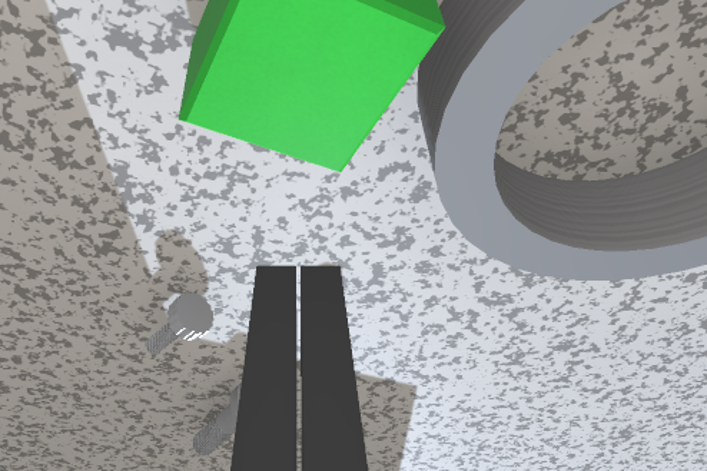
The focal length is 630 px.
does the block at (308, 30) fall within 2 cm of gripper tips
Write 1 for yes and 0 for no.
0
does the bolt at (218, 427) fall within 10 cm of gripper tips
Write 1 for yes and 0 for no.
0
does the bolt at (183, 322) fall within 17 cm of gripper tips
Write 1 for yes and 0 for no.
1
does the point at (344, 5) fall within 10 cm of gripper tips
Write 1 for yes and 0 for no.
1
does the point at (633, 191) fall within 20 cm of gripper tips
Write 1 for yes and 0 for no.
1
